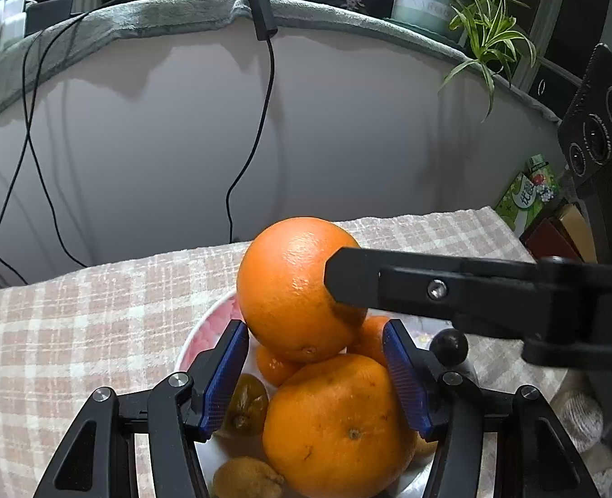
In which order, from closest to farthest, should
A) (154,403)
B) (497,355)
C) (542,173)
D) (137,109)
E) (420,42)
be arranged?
1. (154,403)
2. (497,355)
3. (137,109)
4. (420,42)
5. (542,173)

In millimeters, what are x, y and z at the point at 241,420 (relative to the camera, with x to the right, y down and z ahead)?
(-28, 72, 99)

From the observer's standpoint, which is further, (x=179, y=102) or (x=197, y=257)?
(x=179, y=102)

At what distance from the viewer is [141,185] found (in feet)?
0.978

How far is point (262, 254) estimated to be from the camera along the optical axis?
0.110 m

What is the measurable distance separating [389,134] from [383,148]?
25mm

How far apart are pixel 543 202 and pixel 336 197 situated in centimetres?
55.6

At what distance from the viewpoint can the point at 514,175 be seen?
57.5 cm

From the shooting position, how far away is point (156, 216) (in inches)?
13.40

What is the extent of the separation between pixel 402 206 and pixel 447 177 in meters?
0.115

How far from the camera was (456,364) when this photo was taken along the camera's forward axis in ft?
0.463

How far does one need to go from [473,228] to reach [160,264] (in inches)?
13.60

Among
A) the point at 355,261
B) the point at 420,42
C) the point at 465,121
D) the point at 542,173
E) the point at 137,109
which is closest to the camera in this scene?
the point at 355,261

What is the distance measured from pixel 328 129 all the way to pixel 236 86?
136 millimetres

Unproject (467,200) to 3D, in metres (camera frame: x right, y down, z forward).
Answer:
(0.388, -0.119, 0.585)

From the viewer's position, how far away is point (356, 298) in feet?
0.281

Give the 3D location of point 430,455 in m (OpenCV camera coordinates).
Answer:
(0.069, 0.115, 0.113)

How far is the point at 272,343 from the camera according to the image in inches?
4.08

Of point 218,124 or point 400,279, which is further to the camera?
point 218,124

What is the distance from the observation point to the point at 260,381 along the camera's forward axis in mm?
118

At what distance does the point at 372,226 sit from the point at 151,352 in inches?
8.77

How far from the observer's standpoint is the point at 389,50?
268mm
